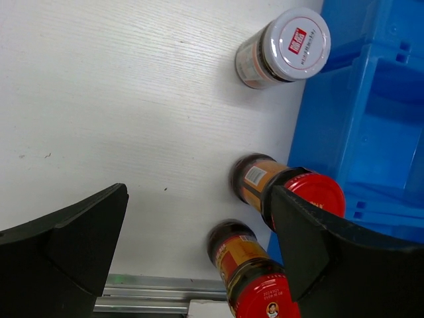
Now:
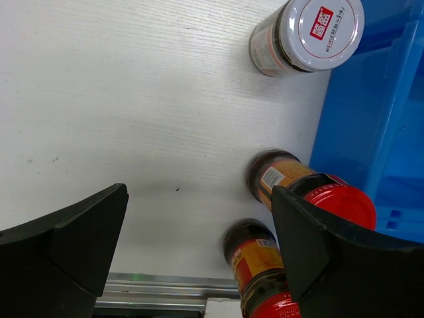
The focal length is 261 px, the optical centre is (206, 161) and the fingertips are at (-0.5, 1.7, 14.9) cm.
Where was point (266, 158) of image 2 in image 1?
[249, 159]
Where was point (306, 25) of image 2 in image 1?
[285, 42]
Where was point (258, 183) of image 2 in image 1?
[242, 181]
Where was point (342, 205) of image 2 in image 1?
[316, 191]
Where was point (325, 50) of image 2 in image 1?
[300, 62]
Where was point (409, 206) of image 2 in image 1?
[371, 199]
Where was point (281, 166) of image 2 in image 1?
[263, 165]
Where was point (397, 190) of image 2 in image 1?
[362, 190]
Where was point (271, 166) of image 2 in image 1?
[253, 166]
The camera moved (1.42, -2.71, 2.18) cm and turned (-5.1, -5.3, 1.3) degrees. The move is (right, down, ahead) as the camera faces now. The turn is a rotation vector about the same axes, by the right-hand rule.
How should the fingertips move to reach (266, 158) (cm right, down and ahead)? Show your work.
Match in image 1: (249, 159)
Lens distortion: small
With the camera's turn undone = (249, 159) rotated by (5.1, 5.3, -1.3) degrees = (274, 134)
Parallax in y = 134 - 158 = -24 px
Pixels from centre = 134 - 161 = -27 px
Depth = (focal length * move down - pixels from centre * move ahead) / parallax = (261 * (-2.71) - (-27) * 2.18) / (-24) = (-707.31 - (-58.86)) / (-24) = -648.45 / (-24) = 27.0 cm
Right of the camera = (x - centre x) * depth / focal length = (266 - 206) * 27.0 / 261 = 6.2 cm
Down from the camera = (y - centre y) * depth / focal length = (158 - 161) * 27.0 / 261 = -0.3 cm
Offset = (right, down, depth) - fingertips = (6.2, -0.3, 27.0) - (-0.5, 1.7, 14.9) = (6.7, -2.0, 12.1) cm
Would closing now pinch that exact spot? no
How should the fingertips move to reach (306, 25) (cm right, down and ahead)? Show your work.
Match in image 1: (285, 42)
Lens distortion: small
With the camera's turn undone = (285, 42) rotated by (5.1, 5.3, -1.3) degrees = (313, 6)
Parallax in y = 6 - 25 = -19 px
Pixels from centre = 6 - 161 = -155 px
Depth = (focal length * move down - pixels from centre * move ahead) / parallax = (261 * (-2.71) - (-155) * 2.18) / (-19) = (-707.31 - (-337.9)) / (-19) = -369.41 / (-19) = 19.4 cm
Right of the camera = (x - centre x) * depth / focal length = (306 - 206) * 19.4 / 261 = 7.4 cm
Down from the camera = (y - centre y) * depth / focal length = (25 - 161) * 19.4 / 261 = -10.1 cm
Offset = (right, down, depth) - fingertips = (7.4, -10.1, 19.4) - (-0.5, 1.7, 14.9) = (7.9, -11.8, 4.5) cm
Would closing now pinch that exact spot? no
